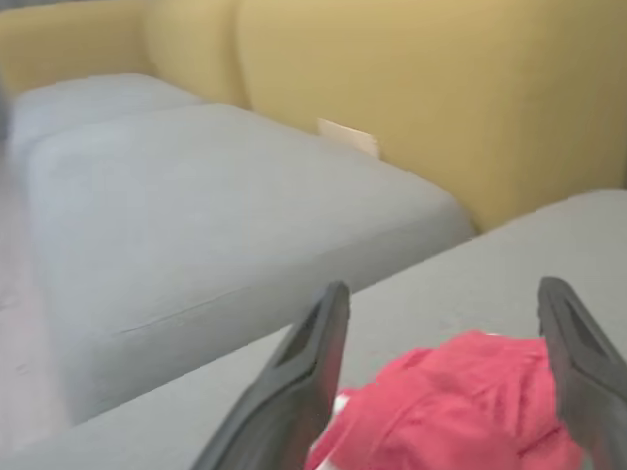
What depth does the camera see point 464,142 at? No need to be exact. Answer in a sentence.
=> Measured from the camera, point 464,142 is 30 inches away.
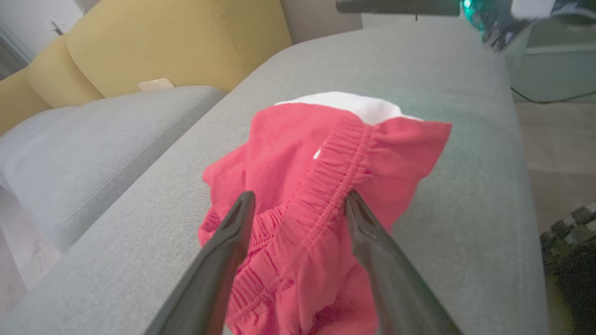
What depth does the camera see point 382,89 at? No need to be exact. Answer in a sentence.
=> Measured from the camera, point 382,89 is 12 inches away.
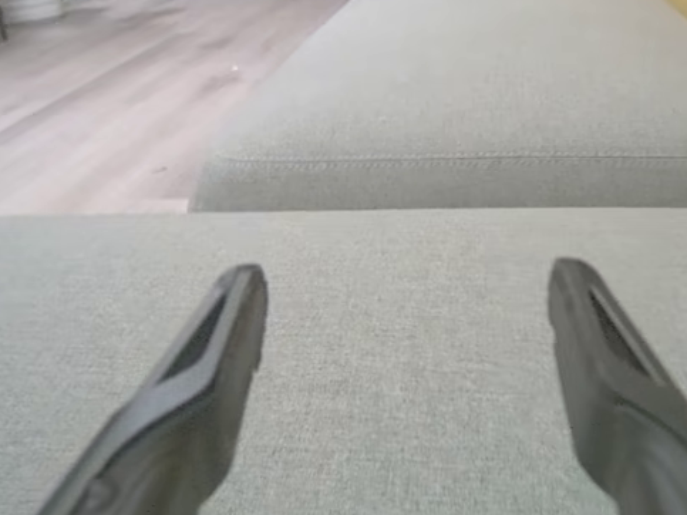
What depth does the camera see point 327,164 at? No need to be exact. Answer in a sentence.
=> Measured from the camera, point 327,164 is 24 inches away.
